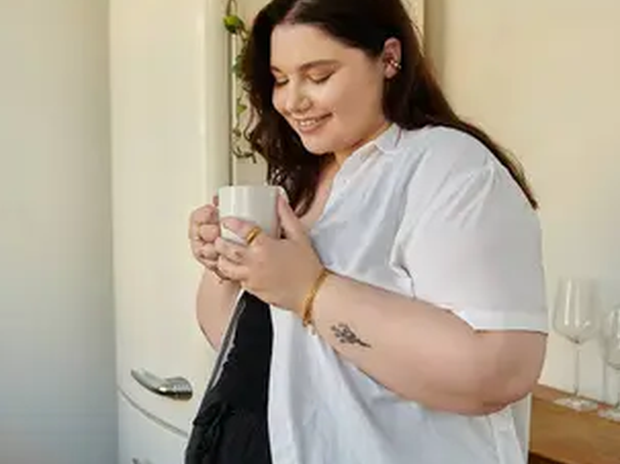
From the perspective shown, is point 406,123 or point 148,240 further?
point 148,240

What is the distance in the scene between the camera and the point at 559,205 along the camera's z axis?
1.76 meters

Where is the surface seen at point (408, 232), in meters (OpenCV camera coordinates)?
(0.10, 0.00, 0.92)

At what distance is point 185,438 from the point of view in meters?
1.73

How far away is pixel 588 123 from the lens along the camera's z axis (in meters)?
1.68

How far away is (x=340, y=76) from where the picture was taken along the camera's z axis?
979 mm

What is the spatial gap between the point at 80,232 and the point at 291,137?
1.11m

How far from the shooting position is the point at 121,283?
1.94 m

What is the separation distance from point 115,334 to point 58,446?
321 millimetres

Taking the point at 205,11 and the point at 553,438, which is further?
the point at 205,11

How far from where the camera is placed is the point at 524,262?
2.88 feet

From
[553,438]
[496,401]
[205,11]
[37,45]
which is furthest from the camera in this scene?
[37,45]

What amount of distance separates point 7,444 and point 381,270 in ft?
4.82

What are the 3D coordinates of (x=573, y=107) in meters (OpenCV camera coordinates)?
(0.52, -0.25, 1.70)

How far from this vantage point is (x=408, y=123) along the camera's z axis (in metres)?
1.01

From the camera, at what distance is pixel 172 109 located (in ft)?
5.52

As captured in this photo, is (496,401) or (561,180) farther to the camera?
(561,180)

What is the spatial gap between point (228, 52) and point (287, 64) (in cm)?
64

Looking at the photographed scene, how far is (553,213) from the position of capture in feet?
5.81

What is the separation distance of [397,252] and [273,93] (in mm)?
313

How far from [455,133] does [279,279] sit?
256 mm

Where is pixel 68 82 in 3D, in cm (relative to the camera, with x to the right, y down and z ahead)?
(-60, -37, 205)

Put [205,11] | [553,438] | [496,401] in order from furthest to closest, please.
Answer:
[205,11]
[553,438]
[496,401]
